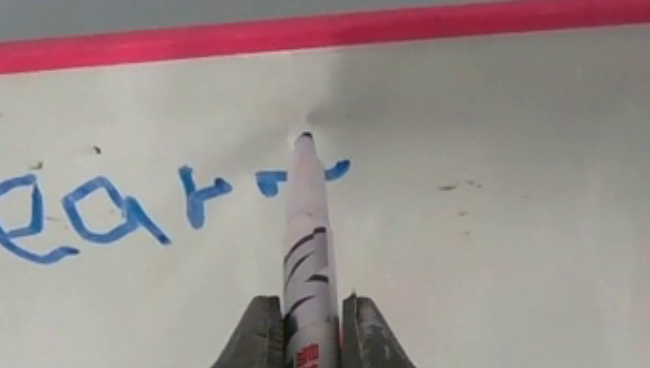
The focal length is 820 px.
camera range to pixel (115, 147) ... 7.9 inches
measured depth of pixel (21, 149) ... 7.9 inches
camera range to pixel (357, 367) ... 4.1 inches
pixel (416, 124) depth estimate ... 7.7 inches
